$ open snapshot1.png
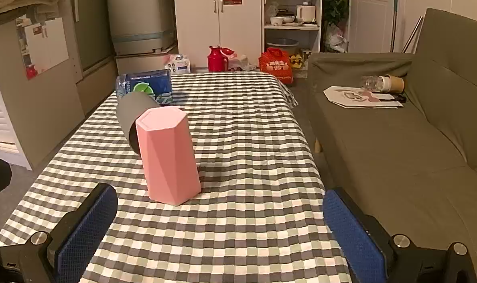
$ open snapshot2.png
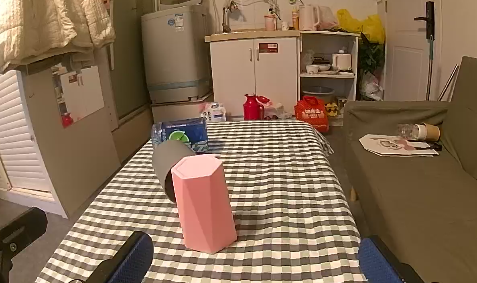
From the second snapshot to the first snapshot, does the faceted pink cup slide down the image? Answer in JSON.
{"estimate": "no"}
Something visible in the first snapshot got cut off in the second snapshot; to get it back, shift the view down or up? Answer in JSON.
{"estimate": "down"}
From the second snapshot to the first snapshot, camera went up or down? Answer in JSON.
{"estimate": "down"}
